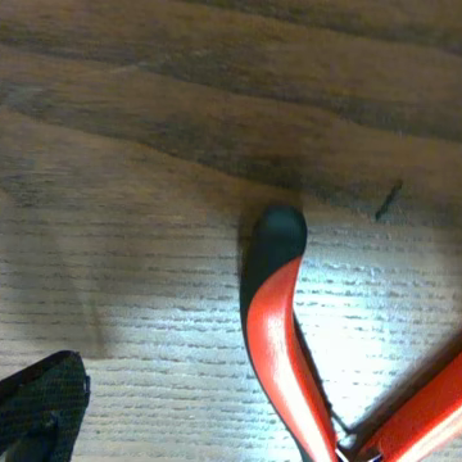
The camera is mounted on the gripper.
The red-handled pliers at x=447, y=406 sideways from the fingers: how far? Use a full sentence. The TCP must translate sideways to align with the red-handled pliers at x=447, y=406, by 40 millimeters right.
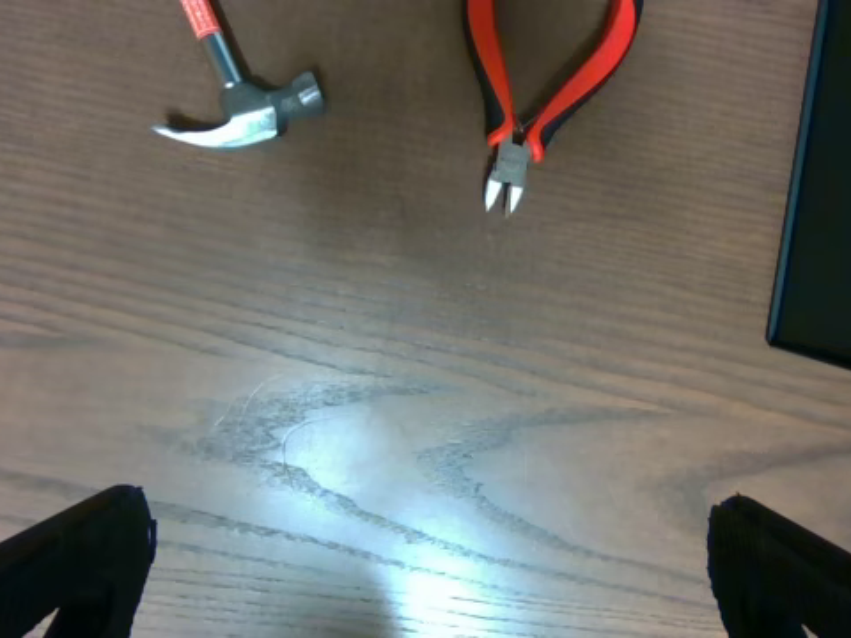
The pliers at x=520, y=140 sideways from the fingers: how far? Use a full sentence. The TCP must translate sideways to align with the pliers at x=520, y=140, by 35 millimeters right.
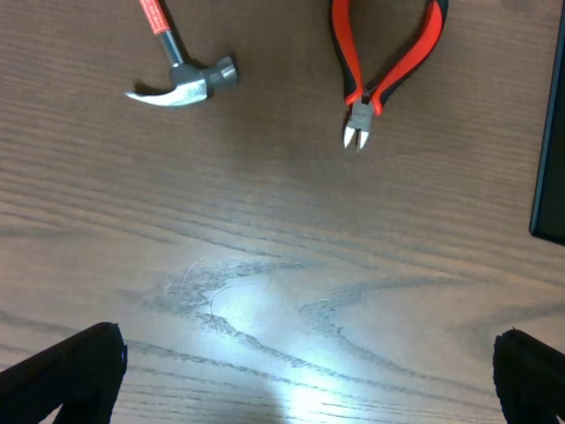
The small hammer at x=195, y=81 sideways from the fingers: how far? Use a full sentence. The TCP must translate sideways to align with the small hammer at x=195, y=81, by 68 millimeters left.
